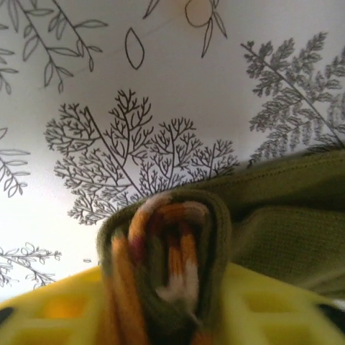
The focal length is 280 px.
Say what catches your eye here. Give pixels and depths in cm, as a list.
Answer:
- olive striped sock (168, 266): 7.5 cm

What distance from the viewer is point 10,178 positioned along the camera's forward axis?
8.4 centimetres

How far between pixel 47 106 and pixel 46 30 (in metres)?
0.019

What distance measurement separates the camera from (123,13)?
0.207 feet

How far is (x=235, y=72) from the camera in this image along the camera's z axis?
0.076 m

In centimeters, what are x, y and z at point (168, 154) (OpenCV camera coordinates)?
(-0.2, -0.6, 8.9)

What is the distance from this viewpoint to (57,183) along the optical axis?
0.088 m

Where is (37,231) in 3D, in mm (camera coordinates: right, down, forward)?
(-49, 22, 99)

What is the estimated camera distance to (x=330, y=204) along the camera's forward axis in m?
0.104

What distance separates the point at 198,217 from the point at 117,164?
3.0 centimetres

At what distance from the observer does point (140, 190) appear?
3.75 inches

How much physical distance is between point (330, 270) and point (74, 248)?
0.097 meters

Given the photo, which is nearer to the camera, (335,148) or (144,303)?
(144,303)

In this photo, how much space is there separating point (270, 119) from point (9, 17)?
0.242 feet

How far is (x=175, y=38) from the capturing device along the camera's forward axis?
0.224 ft

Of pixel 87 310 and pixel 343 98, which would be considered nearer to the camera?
pixel 87 310

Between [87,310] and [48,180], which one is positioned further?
[48,180]

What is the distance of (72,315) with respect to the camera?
0.072 m
